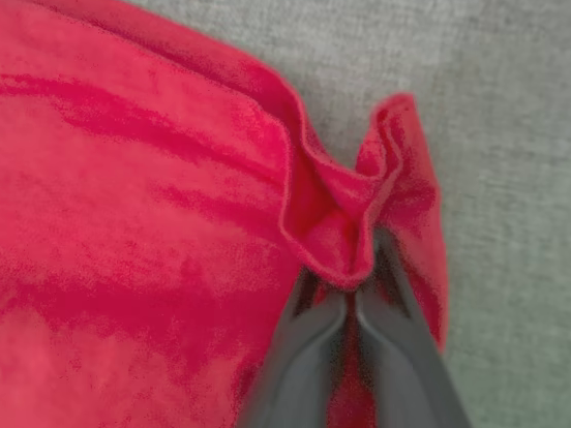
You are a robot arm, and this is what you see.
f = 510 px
Of pixel (478, 310) and pixel (10, 302), the one with the larger depth is pixel (10, 302).
The photo places pixel (176, 78) at a depth of 12.1 cm.
A straight line from pixel (148, 158) to pixel (418, 26) would be 7.0 cm long.
The depth of pixel (313, 77) is 11.5 cm.
Along the camera's viewing axis, pixel (78, 414) is 12.6 cm out.
